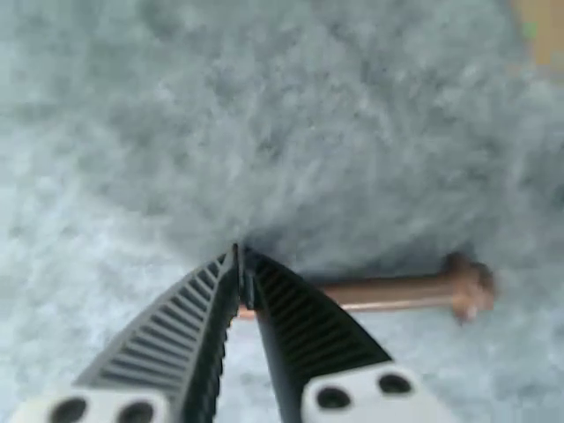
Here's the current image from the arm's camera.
Prompt: Work out whether the spot at x=254, y=241 or the spot at x=198, y=35 is the more distant one.
Response: spot at x=254, y=241

Prompt: Work out whether the spot at x=374, y=322 or the spot at x=235, y=147 is the more distant one.
Response: spot at x=374, y=322

Prompt: What distance is the bolt at x=397, y=295 from the camera at (metres)? A rough figure will do.
Response: 0.13

Prompt: Estimate the camera's range to the spot at x=428, y=238. Answer in metres. A rough figure will do.
Response: 0.13

